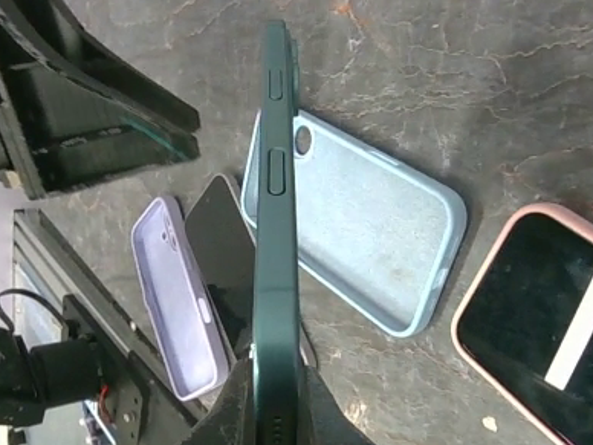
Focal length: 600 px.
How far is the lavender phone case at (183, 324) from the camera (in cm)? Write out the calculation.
True size ≈ 15.6 cm
Endpoints: (146, 209), (206, 392)
Size in pixels = √((206 - 146)² + (392 - 209)²) = 193 px
Depth = focal length · true size / size in pixels = 600 · 15.6 / 193 = 48.5 cm
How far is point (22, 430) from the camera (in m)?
0.900
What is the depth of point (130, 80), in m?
0.334
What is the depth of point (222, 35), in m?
0.386
